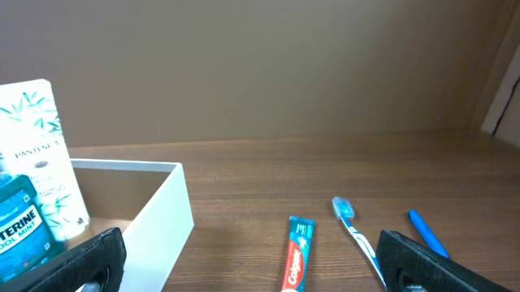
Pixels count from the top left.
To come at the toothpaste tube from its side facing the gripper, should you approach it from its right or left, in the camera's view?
left
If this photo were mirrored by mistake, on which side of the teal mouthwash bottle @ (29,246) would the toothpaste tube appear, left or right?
left
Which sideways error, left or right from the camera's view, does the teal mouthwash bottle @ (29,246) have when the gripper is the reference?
left
